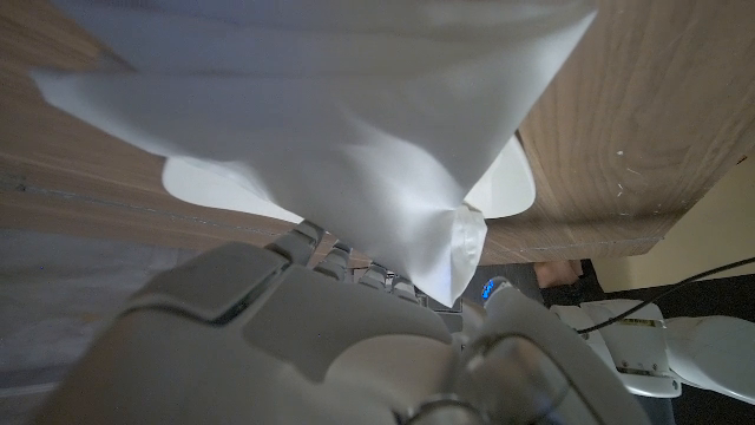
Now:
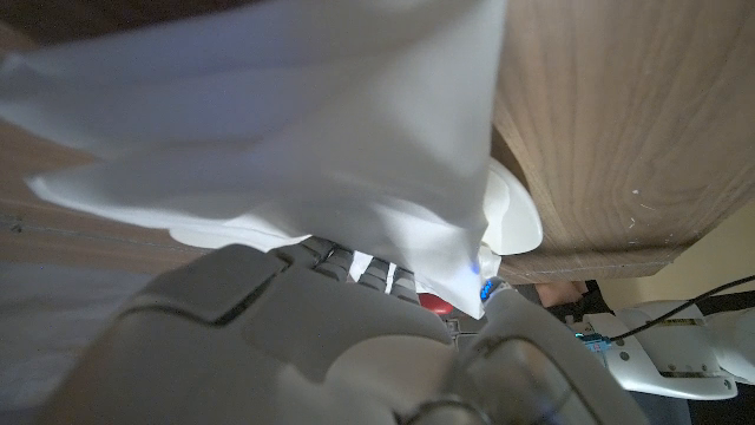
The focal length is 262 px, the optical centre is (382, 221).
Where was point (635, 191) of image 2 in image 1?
[619, 152]
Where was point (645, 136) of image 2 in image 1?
[625, 86]
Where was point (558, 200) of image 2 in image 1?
[545, 161]
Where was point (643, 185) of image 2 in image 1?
[627, 145]
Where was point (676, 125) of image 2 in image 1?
[654, 74]
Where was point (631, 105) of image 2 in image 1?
[609, 50]
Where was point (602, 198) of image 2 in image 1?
[588, 160]
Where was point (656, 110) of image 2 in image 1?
[633, 56]
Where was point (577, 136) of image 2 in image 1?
[559, 85]
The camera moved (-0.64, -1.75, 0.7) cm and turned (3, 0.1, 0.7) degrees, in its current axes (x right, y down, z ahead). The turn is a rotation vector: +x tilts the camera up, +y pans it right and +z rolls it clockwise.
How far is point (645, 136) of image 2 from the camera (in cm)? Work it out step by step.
Same point in image 1: (625, 86)
Lens distortion: small, but non-square pixels can throw off triangulation
Estimated depth ≈ 11.9 cm
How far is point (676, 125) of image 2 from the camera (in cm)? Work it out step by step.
Same point in image 1: (654, 74)
Lens distortion: small, but non-square pixels can throw off triangulation
Estimated depth ≈ 11.3 cm
